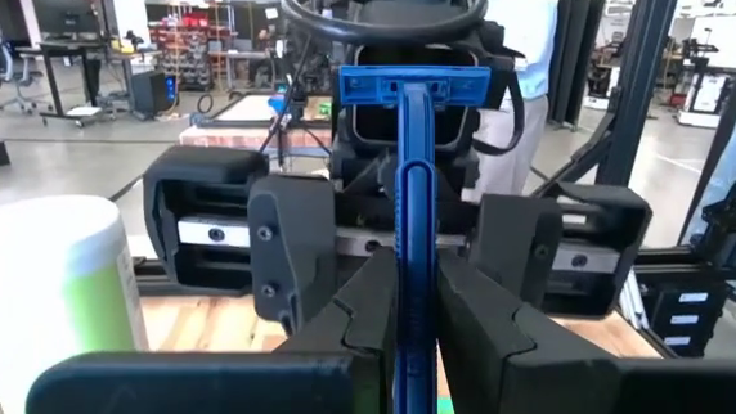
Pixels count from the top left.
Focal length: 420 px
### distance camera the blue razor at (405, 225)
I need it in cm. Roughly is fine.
10

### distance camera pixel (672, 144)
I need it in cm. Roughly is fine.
478

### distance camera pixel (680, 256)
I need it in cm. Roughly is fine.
69

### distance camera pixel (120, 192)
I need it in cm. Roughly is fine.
313

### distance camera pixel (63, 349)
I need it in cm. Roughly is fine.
31

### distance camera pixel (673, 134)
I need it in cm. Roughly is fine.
520

